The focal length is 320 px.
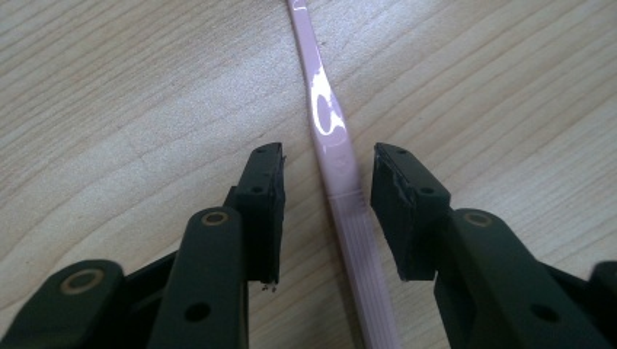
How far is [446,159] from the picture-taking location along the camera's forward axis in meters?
0.119

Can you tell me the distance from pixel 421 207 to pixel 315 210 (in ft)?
0.161

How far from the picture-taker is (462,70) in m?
0.117

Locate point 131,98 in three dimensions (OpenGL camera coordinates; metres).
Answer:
(-0.060, 0.026, -0.107)

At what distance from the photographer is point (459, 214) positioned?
7.3 cm

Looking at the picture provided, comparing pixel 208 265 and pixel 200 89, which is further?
pixel 200 89

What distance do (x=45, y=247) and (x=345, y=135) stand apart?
0.111 m

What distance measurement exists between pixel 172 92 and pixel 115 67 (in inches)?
0.79

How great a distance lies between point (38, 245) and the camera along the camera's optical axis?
0.108 m

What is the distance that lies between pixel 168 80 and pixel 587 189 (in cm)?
16.4

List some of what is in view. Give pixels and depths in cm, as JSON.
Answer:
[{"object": "pink toothbrush", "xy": [335, 156], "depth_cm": 11.3}]

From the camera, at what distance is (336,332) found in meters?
0.120

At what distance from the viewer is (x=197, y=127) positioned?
0.110m

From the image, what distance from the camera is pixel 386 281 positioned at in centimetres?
12.0

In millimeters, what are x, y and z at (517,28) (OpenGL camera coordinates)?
(78, 55, -117)

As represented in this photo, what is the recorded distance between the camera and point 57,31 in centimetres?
10.4

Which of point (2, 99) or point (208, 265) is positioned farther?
point (2, 99)
